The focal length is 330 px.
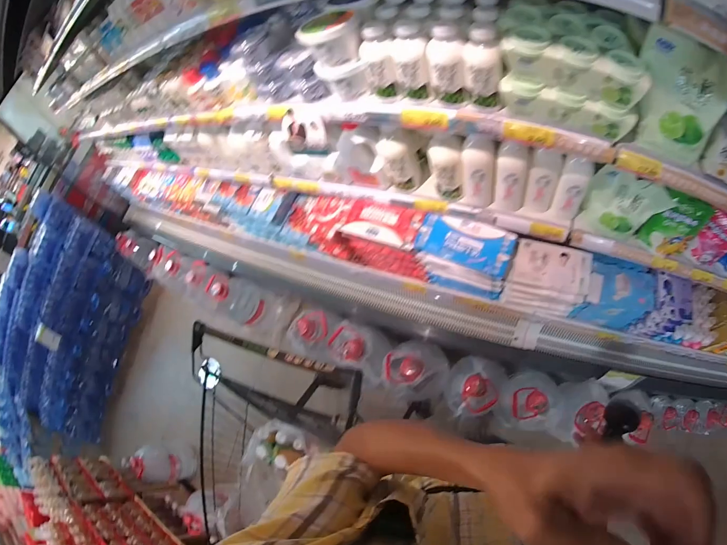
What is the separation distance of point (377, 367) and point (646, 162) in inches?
40.84

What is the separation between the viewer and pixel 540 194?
25.72 inches

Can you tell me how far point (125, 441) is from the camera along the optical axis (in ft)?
5.514

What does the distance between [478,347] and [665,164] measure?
0.959 m

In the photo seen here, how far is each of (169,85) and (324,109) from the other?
55.2cm

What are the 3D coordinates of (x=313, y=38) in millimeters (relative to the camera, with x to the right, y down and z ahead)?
(-94, -389, 437)

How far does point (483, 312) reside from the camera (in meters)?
1.065

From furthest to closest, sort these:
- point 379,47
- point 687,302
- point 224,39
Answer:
point 224,39 → point 687,302 → point 379,47

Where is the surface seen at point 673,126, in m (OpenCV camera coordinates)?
(0.487, -0.229, 0.292)

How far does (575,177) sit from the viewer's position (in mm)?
550

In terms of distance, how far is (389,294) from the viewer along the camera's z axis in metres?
1.234

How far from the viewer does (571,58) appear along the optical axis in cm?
31.3

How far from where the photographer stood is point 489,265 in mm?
786

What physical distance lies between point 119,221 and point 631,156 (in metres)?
2.695

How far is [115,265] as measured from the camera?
5.734ft

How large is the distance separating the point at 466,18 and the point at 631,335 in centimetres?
109.1

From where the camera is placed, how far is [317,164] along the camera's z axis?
0.868 m

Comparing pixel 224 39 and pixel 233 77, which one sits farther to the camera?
pixel 224 39

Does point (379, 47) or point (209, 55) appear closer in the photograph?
point (379, 47)

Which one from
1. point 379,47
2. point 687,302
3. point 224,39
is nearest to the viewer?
point 379,47

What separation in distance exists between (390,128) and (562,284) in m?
0.597

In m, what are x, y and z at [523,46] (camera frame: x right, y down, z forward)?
(0.226, -0.328, 0.343)
